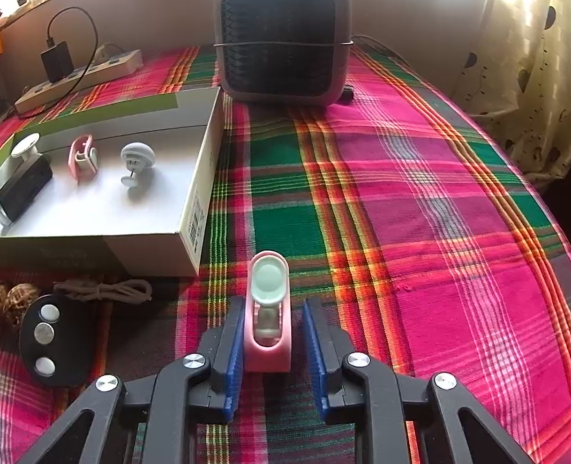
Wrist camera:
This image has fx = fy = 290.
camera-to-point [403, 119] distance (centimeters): 24.9
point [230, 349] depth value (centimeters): 8.3
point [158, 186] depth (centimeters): 17.8
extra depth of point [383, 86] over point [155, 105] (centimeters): 10.2
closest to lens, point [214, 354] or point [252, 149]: point [214, 354]
